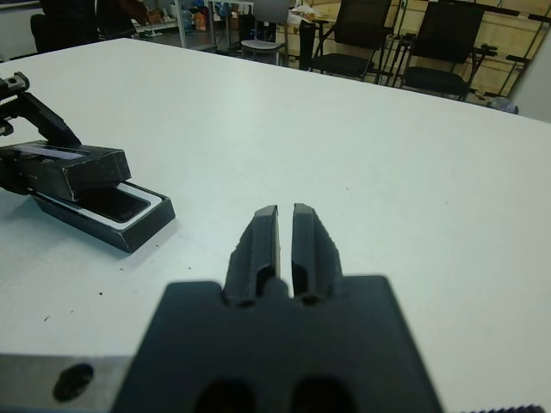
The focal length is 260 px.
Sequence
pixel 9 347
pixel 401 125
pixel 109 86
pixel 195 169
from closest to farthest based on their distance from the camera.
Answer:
pixel 9 347 → pixel 195 169 → pixel 401 125 → pixel 109 86

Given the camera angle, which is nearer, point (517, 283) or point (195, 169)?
point (517, 283)

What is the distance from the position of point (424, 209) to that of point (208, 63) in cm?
59.6

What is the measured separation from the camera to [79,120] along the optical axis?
35.2 cm

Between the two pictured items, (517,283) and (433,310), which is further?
(517,283)

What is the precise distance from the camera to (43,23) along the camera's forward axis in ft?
5.113

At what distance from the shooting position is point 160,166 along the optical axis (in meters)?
0.281

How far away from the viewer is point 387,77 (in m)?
2.274

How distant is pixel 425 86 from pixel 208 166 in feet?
7.018

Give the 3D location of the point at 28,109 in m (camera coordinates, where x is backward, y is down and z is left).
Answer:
(-0.203, -0.092, 0.210)

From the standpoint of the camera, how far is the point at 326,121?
39.7cm

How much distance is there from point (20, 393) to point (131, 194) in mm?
141

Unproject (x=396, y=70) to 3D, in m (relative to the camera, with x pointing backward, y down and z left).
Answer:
(-2.245, -1.331, -0.990)

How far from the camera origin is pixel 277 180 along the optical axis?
0.900 feet

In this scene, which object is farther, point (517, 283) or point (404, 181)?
point (404, 181)

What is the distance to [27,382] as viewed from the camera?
12.6 centimetres

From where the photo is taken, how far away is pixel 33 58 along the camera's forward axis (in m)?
0.583

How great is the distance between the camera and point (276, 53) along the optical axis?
7.653ft

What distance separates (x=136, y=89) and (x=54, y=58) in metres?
0.355

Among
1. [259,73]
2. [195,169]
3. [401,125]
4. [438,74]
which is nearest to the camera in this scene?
[195,169]

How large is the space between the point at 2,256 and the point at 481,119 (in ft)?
2.130

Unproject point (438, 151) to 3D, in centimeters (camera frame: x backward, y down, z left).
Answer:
(-34.5, -9.3, -20.9)

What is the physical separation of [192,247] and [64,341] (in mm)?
92
